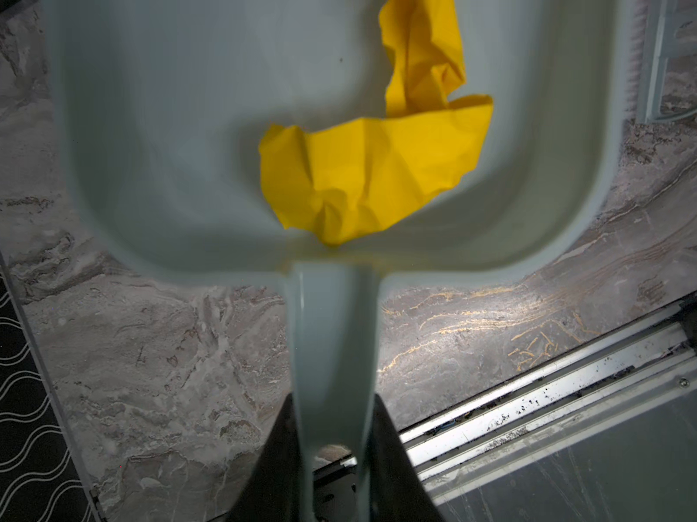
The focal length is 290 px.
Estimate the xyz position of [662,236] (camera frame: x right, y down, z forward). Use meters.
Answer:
(0.363, -0.027, 0.353)

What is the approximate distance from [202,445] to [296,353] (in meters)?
0.424

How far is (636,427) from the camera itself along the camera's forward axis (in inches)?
14.08

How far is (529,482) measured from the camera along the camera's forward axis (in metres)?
0.365

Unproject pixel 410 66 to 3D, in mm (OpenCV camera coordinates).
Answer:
(15, -45, 71)

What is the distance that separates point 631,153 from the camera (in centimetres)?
35.1

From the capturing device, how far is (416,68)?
0.233 ft

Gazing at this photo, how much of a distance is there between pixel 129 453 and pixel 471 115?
531mm

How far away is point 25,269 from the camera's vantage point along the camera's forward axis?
39.0 cm

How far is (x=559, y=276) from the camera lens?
360mm

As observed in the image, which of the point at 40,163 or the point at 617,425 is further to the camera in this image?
the point at 40,163

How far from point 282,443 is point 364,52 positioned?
0.303ft

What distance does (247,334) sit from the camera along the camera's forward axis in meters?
0.379

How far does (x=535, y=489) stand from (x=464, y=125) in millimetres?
450

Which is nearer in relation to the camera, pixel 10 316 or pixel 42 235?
pixel 42 235

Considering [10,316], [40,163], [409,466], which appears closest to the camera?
[409,466]

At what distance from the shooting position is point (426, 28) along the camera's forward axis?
0.224 feet
